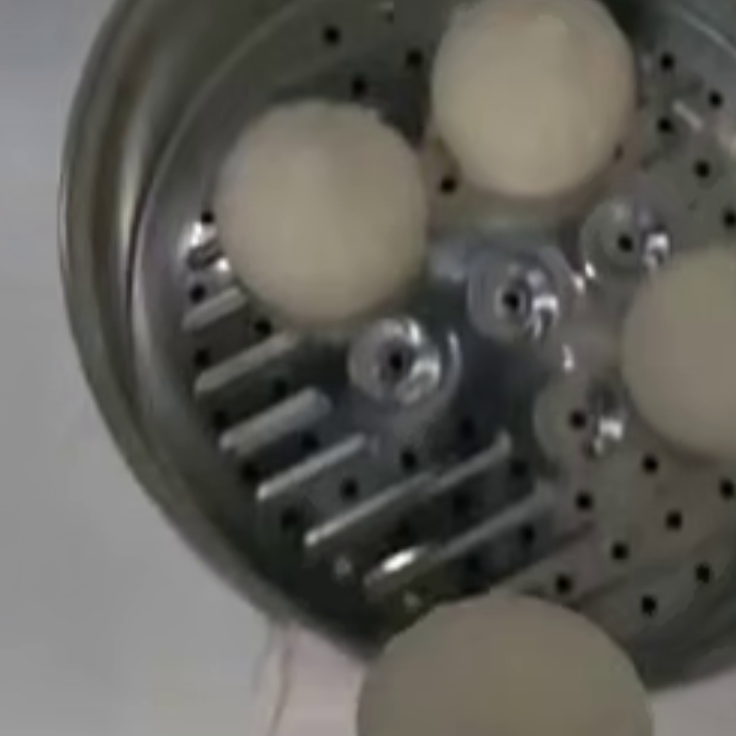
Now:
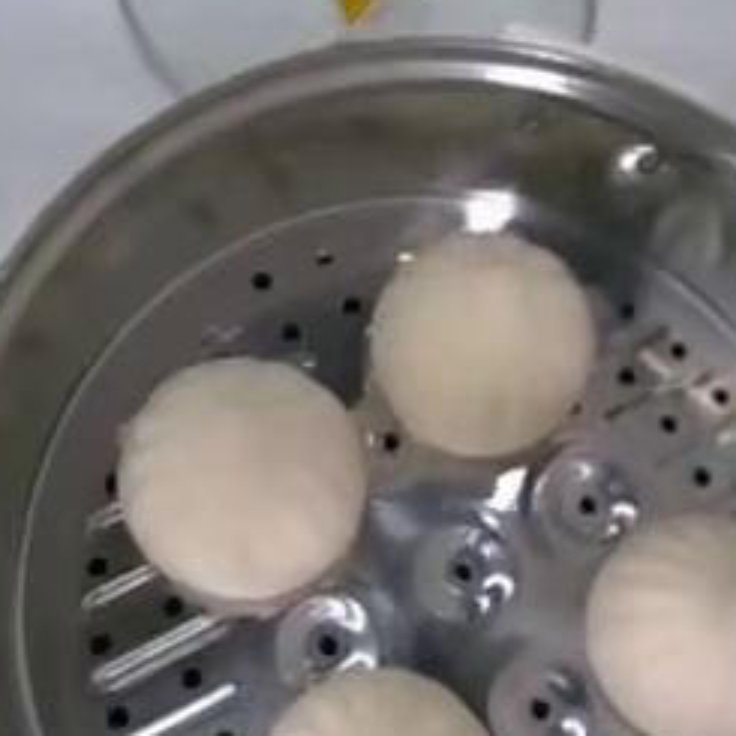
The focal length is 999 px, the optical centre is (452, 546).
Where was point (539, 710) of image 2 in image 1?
[577, 419]
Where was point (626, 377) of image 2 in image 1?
[664, 125]
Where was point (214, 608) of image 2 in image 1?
[297, 324]
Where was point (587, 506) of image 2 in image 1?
[625, 244]
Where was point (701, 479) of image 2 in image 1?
[730, 220]
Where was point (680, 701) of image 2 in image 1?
[698, 406]
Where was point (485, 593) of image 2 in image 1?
[532, 314]
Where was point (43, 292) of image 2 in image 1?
[147, 35]
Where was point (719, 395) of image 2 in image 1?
out of view
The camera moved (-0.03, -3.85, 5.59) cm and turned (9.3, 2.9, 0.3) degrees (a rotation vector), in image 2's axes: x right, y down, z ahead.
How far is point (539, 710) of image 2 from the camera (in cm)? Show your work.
Same point in image 1: (577, 419)
Lens distortion: small
Corrected for the turn = (577, 419) rotated by (-9.3, -2.9, -0.3) degrees = (525, 582)
Shift in y = 582 - 710 = -128 px
Pixels from centre = 582 - 546 = 36 px
Depth = (focal length * move down - pixels from centre * move ahead) / shift = (999 * (-3.85) - 36 * 5.59) / (-128) = (-3846.15 - 201.24) / (-128) = -4047.39 / (-128) = 31.6 cm
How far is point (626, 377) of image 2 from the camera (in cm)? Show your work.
Same point in image 1: (664, 125)
Lens distortion: small
Corrected for the turn = (664, 125) rotated by (-9.3, -2.9, -0.3) degrees = (600, 307)
Shift in y = 307 - 377 = -70 px
Pixels from centre = 307 - 546 = -239 px
Depth = (focal length * move down - pixels from centre * move ahead) / shift = (999 * (-3.85) - (-239) * 5.59) / (-70) = (-3846.15 - (-1336.01)) / (-70) = -2510.14 / (-70) = 35.9 cm
